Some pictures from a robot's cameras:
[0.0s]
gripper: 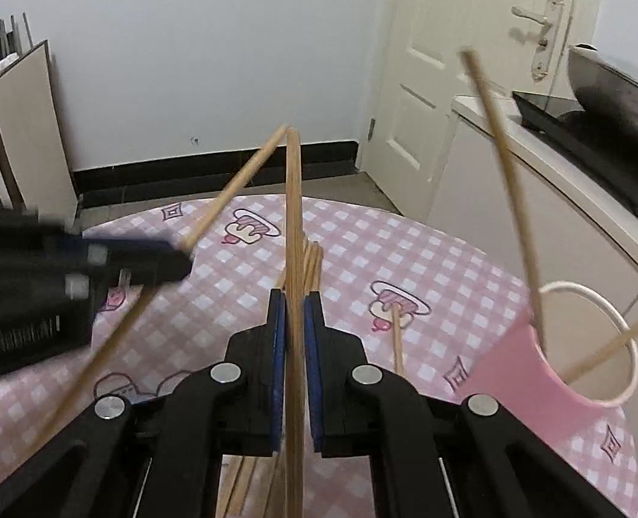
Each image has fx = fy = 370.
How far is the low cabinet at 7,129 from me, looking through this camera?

68.4 centimetres

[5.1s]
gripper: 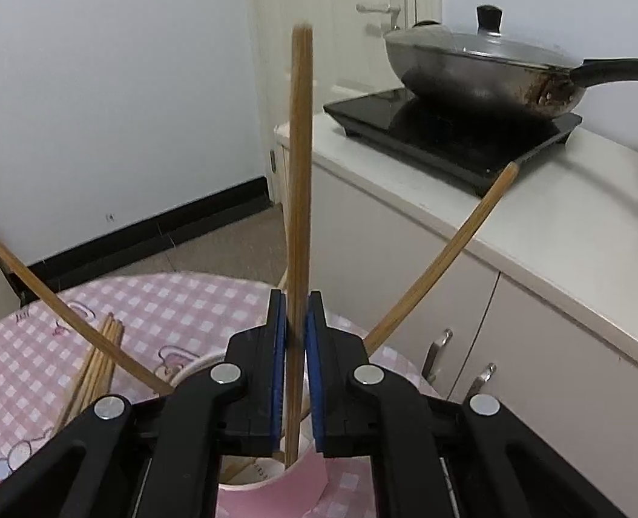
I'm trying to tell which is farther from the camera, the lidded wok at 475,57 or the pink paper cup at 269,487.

The lidded wok

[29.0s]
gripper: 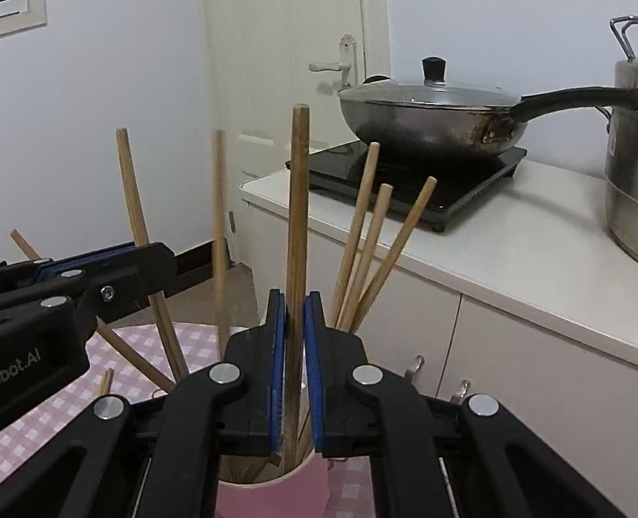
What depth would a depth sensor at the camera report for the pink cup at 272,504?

16.2 centimetres

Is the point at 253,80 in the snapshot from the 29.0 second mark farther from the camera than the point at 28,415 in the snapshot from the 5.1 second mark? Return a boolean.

True

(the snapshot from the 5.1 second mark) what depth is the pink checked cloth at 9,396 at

25.4 centimetres

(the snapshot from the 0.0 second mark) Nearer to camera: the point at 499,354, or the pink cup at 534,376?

The pink cup at 534,376

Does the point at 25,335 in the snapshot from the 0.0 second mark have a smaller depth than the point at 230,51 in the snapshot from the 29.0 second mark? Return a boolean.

True

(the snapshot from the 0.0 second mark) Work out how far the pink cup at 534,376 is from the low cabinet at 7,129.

112.6 centimetres

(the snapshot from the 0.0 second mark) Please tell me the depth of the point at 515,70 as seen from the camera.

86.4 centimetres

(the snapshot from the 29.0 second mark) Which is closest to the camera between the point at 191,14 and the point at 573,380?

The point at 573,380

